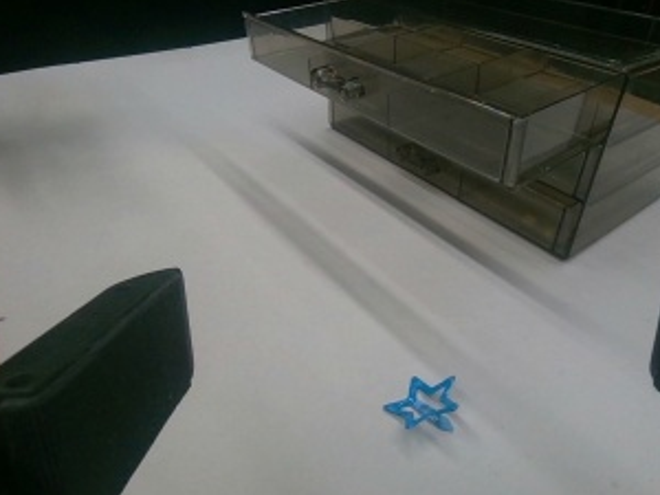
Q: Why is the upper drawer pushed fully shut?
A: It isn't; the upper drawer is pulled open.
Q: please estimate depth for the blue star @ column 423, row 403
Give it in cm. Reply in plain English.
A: Roughly 19.0 centimetres.
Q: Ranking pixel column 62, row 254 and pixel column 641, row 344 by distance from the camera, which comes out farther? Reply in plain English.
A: I'd go with pixel column 62, row 254.
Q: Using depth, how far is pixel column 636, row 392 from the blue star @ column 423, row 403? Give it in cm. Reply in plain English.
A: 9.0 centimetres
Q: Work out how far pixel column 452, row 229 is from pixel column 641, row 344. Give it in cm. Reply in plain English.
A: About 11.7 centimetres apart.
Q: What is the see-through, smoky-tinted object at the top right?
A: A small set of drawers
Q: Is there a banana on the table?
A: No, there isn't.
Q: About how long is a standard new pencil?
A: About 19 centimetres
